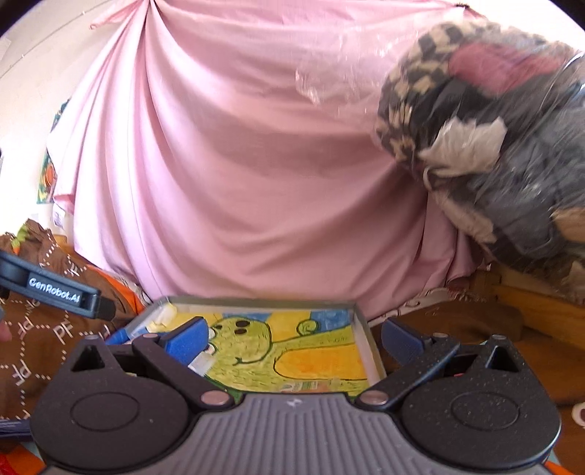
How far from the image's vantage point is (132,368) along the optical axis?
0.245ft

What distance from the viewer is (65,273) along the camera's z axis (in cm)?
34.8

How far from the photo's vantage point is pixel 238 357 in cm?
35.1

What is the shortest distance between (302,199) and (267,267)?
0.140 metres

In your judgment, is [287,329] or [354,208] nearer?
[287,329]

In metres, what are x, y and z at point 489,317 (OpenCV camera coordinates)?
(0.252, 0.082, 0.280)

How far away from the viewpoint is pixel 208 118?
1.608 ft

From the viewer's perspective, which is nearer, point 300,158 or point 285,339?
point 285,339

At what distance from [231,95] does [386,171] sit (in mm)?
364

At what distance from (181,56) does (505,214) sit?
28.66 inches

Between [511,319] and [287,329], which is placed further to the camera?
[287,329]

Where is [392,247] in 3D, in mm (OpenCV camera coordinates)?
(179, -12, 477)

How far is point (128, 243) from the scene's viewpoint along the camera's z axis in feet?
1.510

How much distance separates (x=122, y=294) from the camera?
15.82 inches

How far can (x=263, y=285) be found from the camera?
46.0 cm

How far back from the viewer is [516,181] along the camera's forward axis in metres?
0.213

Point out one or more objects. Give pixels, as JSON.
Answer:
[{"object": "clear plastic bag", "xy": [493, 145]}]

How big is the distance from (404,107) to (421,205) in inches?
10.69
